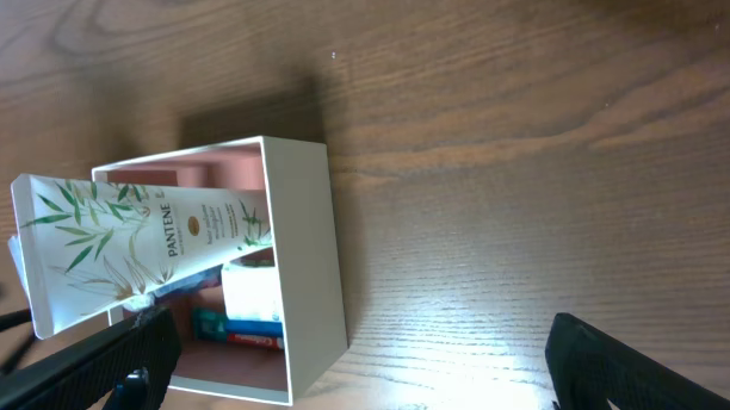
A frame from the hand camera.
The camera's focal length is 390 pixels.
Operator: Distance from the point at 591,107 to the point at 648,162, in meters? Format: JSON
Robot: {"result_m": 0.051}
Operator: From this vantage point, how far off is the point at 181,362, in meters? Format: JSON
Robot: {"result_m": 0.357}
Operator: What's the camera depth reading for the point at 525,166, in meters? Format: JSON
Robot: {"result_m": 0.286}
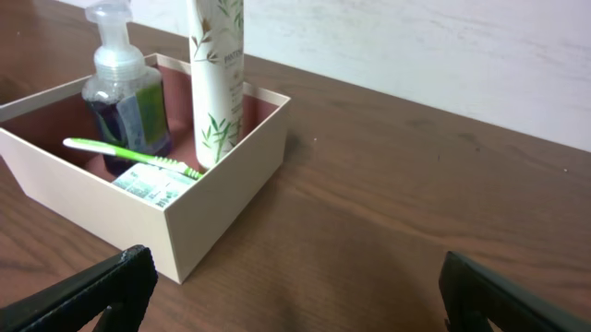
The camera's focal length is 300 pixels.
Operator: Distance from the point at 146,174 to the point at 388,218, in meters? Format: JSON
Robot: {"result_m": 0.262}
Operator: From this vantage point, how far off is the point at 385,53, in meters? Format: JSON
Robot: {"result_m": 0.561}
Operator: What's the camera depth reading for the point at 342,224, in meters? Format: JSON
Robot: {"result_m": 0.321}
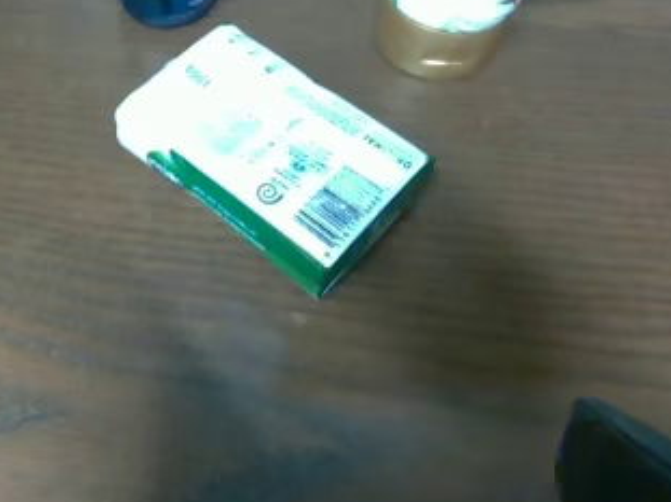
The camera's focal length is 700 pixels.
Operator: Distance from the point at 518,24 to the point at 348,382, in meters? Format: JSON
Robot: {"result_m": 0.172}
Operator: From this vantage point, how far off is the point at 605,123, in meters? Format: JSON
Robot: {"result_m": 0.275}
Operator: What's the camera depth reading for the point at 225,449, in meters? Format: JSON
Robot: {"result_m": 0.195}
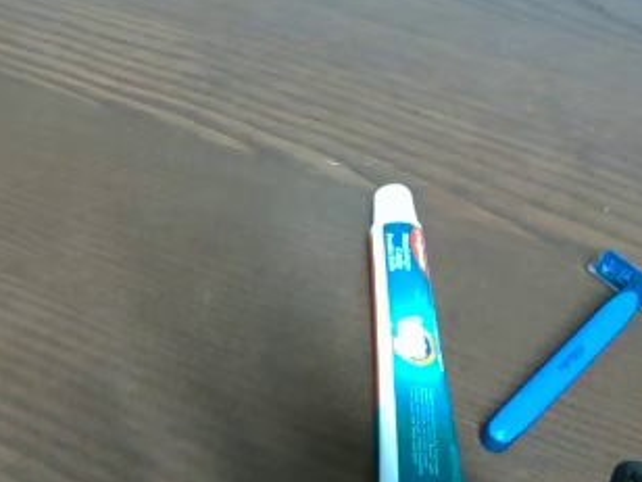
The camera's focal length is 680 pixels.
Operator: Distance from the point at 105,190 to the point at 403,88, in meters? Format: JSON
Robot: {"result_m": 0.172}
Operator: From this vantage point, how far off is the point at 105,190, in meters? Format: JSON
Robot: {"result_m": 0.287}
Operator: What's the camera depth reading for the point at 403,88, in meters? Format: JSON
Robot: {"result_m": 0.373}
